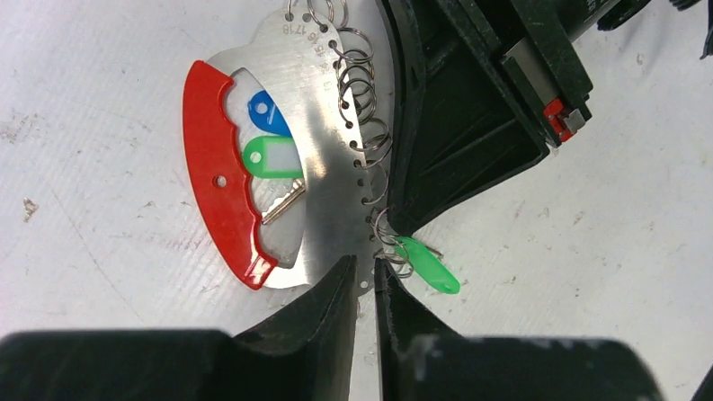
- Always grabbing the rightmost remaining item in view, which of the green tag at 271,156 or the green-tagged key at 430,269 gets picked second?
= the green tag
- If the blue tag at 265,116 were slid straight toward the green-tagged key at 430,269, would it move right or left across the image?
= right
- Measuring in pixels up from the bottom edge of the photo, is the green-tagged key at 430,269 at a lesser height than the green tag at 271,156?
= yes
